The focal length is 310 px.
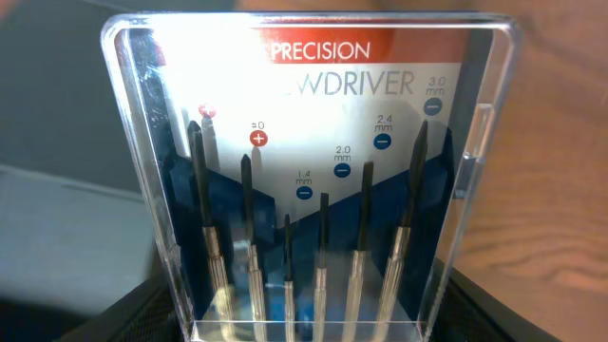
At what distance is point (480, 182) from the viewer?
0.34 meters

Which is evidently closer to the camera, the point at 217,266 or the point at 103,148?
the point at 217,266

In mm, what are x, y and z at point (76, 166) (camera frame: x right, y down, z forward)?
(-227, -3, 309)

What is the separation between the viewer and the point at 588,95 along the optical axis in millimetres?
348

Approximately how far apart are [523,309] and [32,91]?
22.92 inches

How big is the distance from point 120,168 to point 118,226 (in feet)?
0.20

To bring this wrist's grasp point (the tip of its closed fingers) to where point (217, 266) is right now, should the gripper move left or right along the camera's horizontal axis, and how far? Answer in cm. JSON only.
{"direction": "left", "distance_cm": 2.0}

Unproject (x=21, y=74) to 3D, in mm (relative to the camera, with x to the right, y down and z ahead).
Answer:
(-276, -94, 301)

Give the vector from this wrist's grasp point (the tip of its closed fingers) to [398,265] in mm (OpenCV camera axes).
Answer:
(23, -13, -24)

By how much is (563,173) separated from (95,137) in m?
0.51

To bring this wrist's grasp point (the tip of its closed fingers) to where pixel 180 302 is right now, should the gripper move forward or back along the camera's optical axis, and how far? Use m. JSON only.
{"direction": "back", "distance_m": 0.029}

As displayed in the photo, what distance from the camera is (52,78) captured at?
304mm

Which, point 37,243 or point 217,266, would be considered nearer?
point 217,266

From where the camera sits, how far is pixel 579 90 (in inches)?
13.65

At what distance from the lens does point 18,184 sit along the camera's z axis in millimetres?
305

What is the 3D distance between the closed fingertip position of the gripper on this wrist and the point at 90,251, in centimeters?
31.2

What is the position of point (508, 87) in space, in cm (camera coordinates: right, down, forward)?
(23.1, -9.1, 34.0)

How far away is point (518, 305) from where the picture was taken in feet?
1.17

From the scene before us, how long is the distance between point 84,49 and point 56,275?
0.755 ft

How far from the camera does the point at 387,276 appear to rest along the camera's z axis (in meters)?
0.07

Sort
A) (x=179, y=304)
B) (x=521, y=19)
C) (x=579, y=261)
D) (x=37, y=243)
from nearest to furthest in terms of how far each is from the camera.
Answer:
(x=179, y=304), (x=37, y=243), (x=521, y=19), (x=579, y=261)

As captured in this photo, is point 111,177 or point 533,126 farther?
point 533,126

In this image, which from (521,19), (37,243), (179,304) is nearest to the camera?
(179,304)

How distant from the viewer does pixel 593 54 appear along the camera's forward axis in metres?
0.34

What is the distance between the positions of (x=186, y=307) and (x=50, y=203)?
33.2 cm

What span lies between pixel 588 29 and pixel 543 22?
5.3 cm

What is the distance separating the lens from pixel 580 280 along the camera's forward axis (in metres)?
0.36
